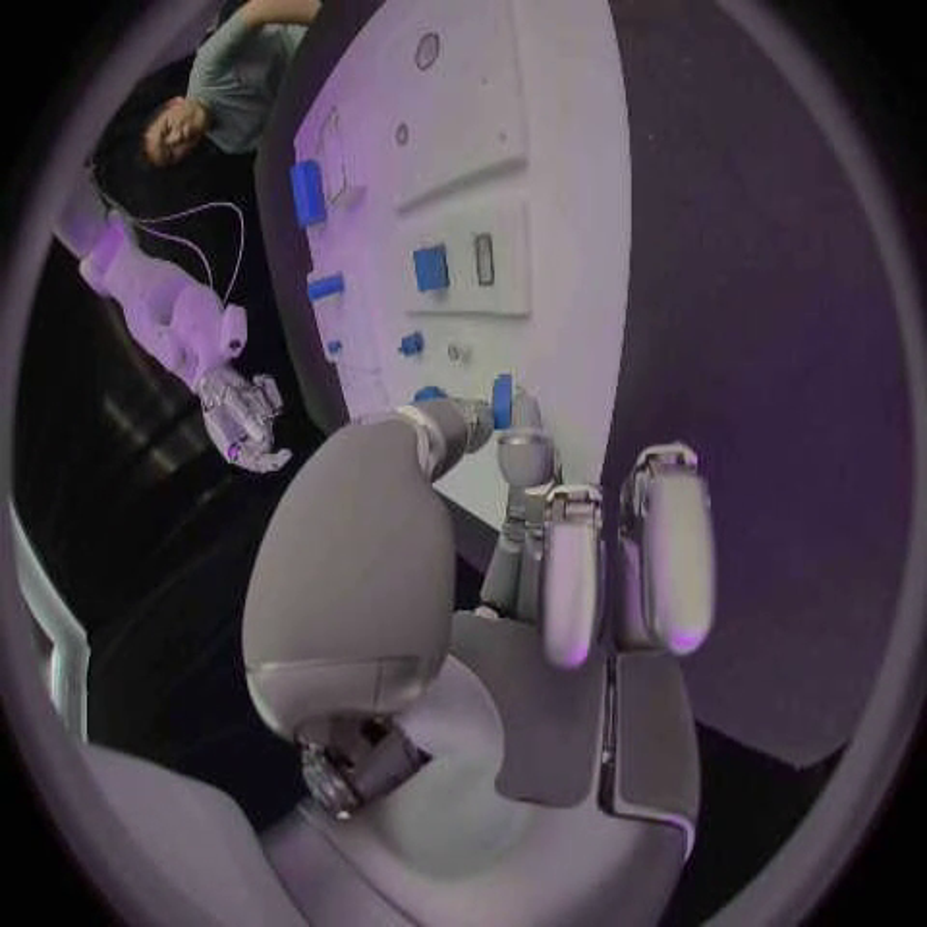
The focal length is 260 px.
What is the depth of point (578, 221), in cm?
9.5
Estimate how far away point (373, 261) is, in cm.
19.8
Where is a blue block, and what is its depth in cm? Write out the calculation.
Pixel: (429, 261)
Endpoints: (428, 249), (434, 291)
Apparent size = √((434 − 428)² + (291 − 249)²) = 42 px
Actual size ≈ 2.1 cm
Depth = focal length × actual size / apparent size = 260 × 2.1 / 42 = 13.0 cm
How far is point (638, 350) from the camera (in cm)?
10.5
